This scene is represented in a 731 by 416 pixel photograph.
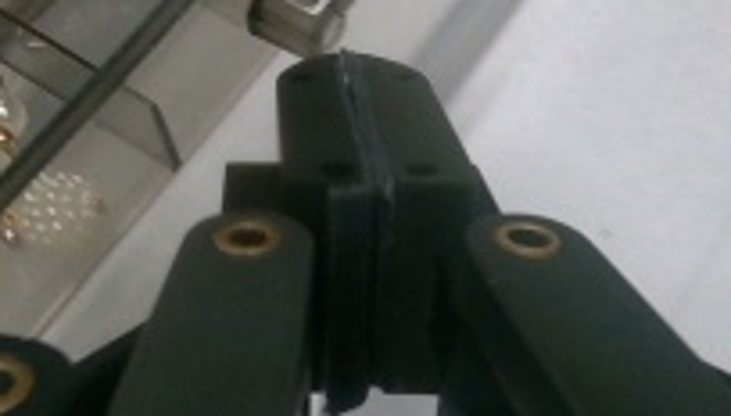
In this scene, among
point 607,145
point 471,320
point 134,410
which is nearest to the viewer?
point 134,410

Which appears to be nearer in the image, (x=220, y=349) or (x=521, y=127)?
(x=220, y=349)

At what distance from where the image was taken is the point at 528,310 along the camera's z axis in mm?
71

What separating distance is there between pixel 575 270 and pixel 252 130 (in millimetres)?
87

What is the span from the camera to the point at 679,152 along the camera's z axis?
0.15 meters

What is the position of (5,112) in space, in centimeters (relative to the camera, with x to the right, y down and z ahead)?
(-7.4, -2.0, 15.3)

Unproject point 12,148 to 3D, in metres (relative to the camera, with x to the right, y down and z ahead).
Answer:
(-0.071, -0.012, 0.149)

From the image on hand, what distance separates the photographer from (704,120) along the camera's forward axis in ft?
0.49

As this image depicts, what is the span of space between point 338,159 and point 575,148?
7.3 centimetres

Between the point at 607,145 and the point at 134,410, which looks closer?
the point at 134,410

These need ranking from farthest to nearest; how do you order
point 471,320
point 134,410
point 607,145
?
point 607,145 → point 471,320 → point 134,410

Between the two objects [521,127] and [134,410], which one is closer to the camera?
[134,410]

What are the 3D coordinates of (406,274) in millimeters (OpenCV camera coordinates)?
(4, 7, 87)

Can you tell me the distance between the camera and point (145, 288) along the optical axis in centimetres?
13.6

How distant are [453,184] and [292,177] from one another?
0.058ft

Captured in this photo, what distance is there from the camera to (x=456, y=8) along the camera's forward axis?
0.16 metres

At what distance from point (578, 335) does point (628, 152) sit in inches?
3.39

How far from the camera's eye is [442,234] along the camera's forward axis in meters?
0.09

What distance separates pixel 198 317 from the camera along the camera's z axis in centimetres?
6.7

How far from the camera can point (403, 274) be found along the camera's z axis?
0.09 metres

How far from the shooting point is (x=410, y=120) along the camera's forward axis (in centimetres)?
9.7

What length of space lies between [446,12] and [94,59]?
74mm
